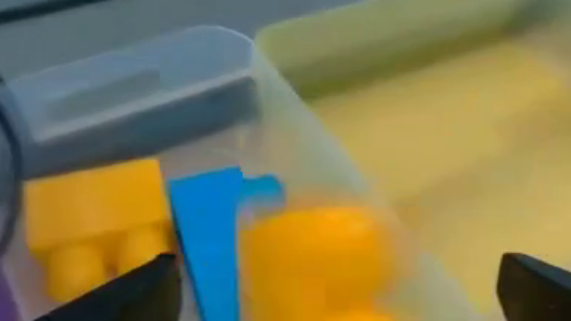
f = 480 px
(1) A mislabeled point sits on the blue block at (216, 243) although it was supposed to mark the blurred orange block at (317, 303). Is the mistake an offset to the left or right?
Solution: left
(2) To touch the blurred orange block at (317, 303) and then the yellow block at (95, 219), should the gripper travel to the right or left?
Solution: left
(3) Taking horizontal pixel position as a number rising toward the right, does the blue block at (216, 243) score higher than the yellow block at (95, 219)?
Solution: yes
